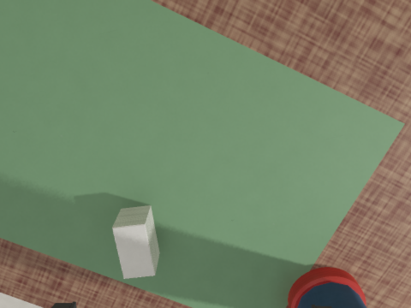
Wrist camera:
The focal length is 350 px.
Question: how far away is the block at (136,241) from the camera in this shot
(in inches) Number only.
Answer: 14.4

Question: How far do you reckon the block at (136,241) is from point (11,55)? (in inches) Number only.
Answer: 8.8

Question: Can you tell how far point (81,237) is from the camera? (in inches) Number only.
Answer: 16.2

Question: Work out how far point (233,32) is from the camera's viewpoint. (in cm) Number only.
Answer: 34.2

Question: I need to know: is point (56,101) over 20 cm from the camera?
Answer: yes

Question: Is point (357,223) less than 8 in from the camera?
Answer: no

